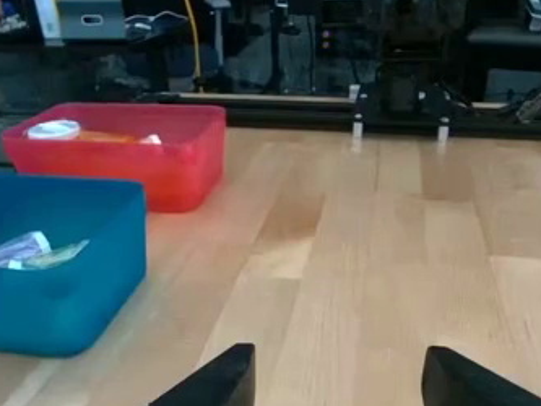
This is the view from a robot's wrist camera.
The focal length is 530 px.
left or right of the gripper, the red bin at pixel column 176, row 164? The answer is left.
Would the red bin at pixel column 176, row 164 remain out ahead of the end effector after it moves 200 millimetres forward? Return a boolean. True
